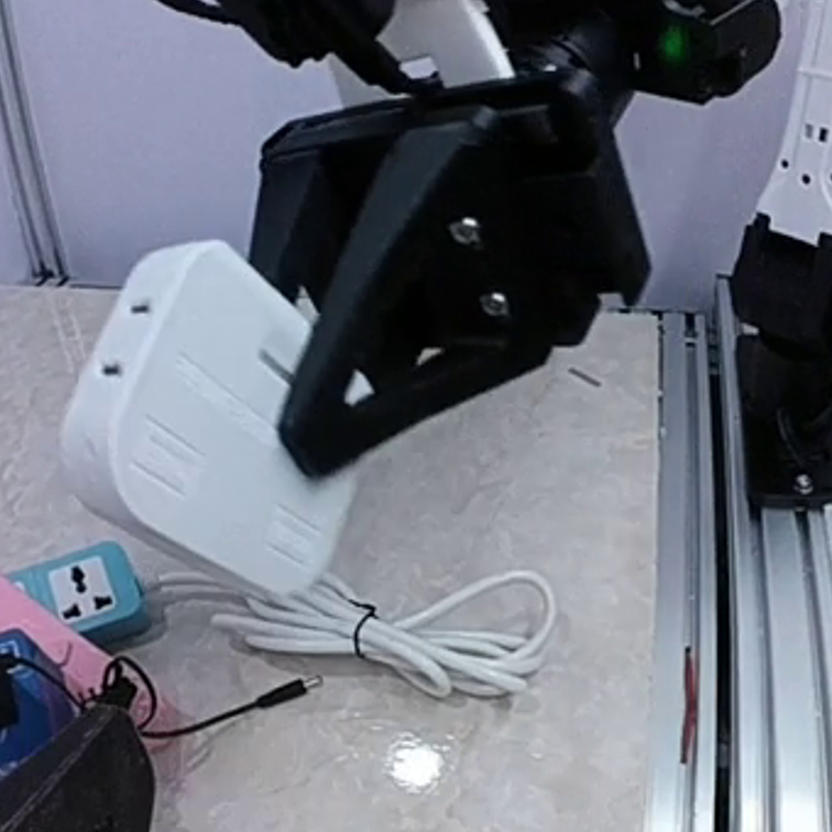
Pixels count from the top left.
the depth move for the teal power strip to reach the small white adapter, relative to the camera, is closer
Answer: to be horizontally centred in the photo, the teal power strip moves right.
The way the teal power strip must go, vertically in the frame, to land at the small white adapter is up.
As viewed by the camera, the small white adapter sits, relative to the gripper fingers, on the left.
